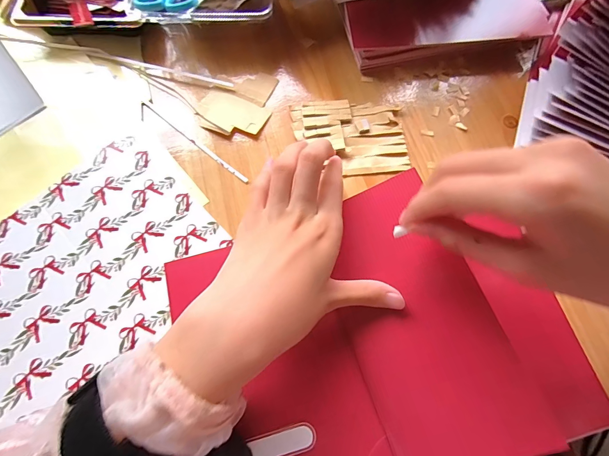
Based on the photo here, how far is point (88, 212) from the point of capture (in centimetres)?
24.3

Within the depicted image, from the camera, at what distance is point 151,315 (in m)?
0.22

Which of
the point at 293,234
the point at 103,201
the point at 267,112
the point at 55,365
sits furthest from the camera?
the point at 267,112

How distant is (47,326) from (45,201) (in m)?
0.10

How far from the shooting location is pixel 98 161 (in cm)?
25.5

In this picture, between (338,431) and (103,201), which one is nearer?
(338,431)

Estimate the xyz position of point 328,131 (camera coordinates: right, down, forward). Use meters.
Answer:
(0.019, -0.078, 0.262)

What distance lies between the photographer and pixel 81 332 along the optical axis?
21.5 centimetres

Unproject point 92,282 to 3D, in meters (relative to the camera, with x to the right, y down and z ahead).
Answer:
(-0.149, 0.038, 0.226)

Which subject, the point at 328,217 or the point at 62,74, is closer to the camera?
the point at 328,217

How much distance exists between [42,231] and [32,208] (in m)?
0.02

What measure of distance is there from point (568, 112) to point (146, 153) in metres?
0.32

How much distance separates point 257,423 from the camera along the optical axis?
0.19 metres

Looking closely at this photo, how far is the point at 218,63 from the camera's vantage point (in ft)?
0.97

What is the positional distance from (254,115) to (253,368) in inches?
8.08

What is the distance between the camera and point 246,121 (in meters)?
0.27

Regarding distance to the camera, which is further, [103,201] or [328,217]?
[103,201]

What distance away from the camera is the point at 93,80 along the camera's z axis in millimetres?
282

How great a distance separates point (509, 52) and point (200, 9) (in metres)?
0.28

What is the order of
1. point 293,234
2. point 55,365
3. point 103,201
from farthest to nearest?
point 103,201
point 55,365
point 293,234

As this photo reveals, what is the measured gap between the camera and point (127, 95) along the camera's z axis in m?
0.28

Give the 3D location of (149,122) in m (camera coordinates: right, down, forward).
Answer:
(-0.130, -0.089, 0.270)

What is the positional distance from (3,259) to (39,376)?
88 mm
